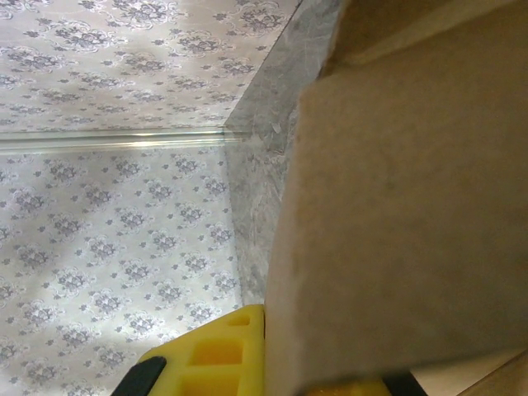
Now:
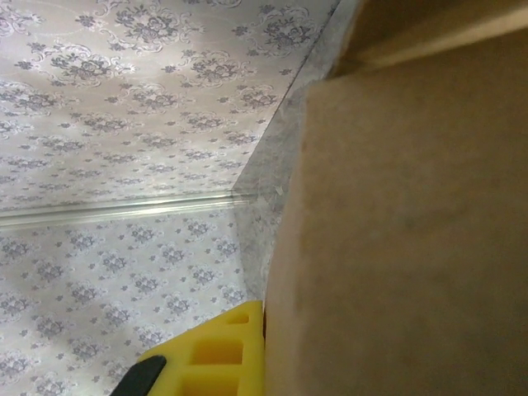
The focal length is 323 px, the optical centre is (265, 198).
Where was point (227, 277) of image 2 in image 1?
[215, 216]
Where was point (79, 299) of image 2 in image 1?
[62, 230]
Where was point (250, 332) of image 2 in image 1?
on the gripper
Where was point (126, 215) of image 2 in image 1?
[110, 147]
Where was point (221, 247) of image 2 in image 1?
[210, 185]
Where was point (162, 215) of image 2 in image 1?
[148, 149]
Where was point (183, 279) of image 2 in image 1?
[170, 216]
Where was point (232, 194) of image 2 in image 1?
[223, 131]
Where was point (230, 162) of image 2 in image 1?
[223, 94]
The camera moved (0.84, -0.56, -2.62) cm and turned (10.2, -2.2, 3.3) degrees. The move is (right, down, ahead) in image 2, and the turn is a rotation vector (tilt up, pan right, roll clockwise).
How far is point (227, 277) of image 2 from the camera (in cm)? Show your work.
Same point in image 1: (215, 216)
Lens distortion: small
Corrected for the turn = (215, 216) rotated by (-10.2, 2.2, -3.3) degrees = (229, 277)
Shift in x = 229 - 227 = 2 px, too small to triangulate
Estimated depth ~ 78.7 cm
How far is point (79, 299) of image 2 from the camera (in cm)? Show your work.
Same point in image 1: (62, 230)
Lens distortion: small
Corrected for the turn = (62, 230) rotated by (-10.2, 2.2, -3.3) degrees = (76, 300)
Shift in x = 76 - 79 = -3 px, too small to triangulate
Estimated depth ~ 69.1 cm
